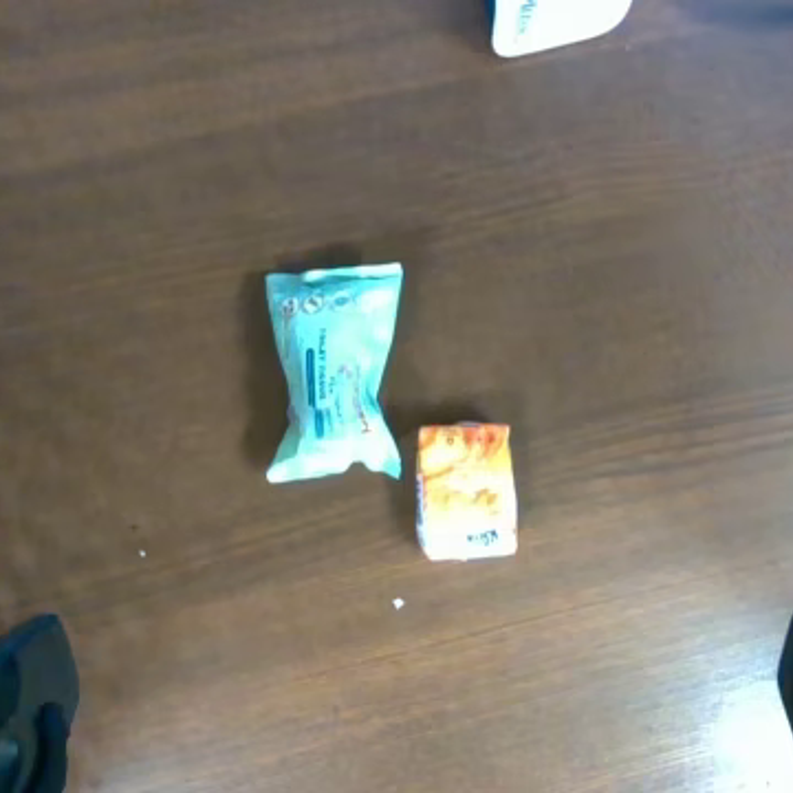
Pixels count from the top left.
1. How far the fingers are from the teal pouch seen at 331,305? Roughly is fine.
32 cm
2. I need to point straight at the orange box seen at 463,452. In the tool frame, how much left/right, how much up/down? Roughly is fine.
2 cm right, 13 cm down
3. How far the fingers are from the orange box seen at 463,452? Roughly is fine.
31 cm
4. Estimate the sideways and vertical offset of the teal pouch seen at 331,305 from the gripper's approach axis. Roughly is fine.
6 cm left, 6 cm down
